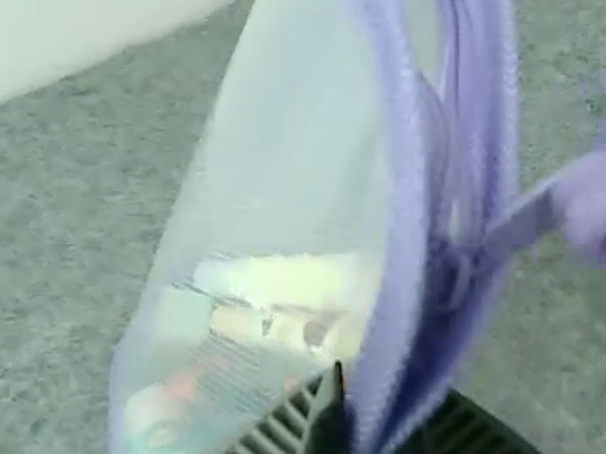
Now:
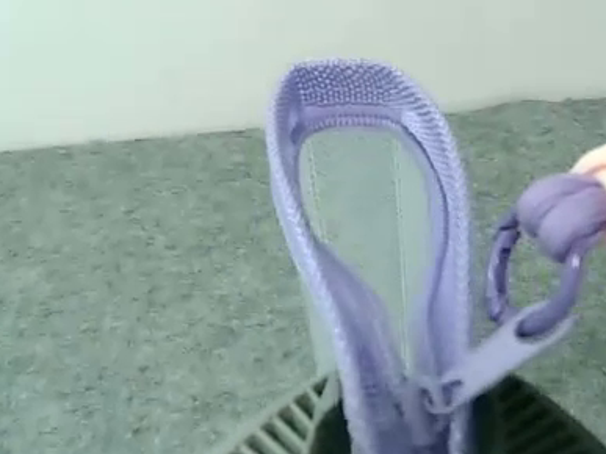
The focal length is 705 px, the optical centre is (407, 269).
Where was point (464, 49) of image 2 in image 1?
out of view
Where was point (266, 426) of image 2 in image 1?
on the gripper
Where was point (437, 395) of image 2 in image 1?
moved
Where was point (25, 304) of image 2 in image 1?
out of view
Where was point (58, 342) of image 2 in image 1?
out of view
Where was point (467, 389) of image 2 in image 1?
moved
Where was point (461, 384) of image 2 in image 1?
moved
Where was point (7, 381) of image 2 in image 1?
out of view
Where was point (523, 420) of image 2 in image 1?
on the gripper
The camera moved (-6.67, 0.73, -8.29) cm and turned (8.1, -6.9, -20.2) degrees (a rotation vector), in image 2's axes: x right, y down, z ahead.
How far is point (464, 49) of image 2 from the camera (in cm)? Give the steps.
Match in image 1: out of view, so can't triangulate
Depth by eye ≈ 51.0 cm
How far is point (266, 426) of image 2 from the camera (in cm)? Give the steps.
Match in image 1: it moves with the camera, so can't triangulate
Depth by eye ≈ 10.6 cm
